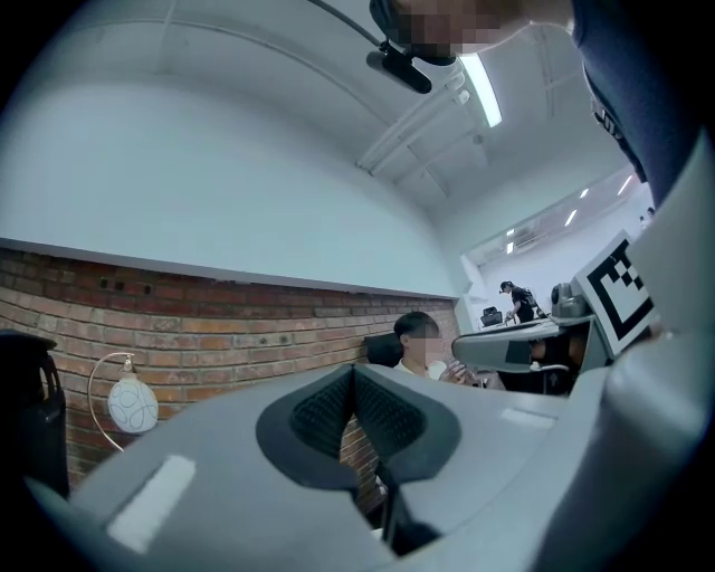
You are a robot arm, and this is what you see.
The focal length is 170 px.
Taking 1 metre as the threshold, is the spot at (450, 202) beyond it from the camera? Yes.
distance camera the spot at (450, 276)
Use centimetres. 239.3 centimetres.
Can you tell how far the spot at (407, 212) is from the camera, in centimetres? 202.5 centimetres.
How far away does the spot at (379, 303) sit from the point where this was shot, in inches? 46.4 inches.
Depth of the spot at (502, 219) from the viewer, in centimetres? 200.5 centimetres.
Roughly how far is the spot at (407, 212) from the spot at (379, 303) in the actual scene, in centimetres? 143.9 centimetres.
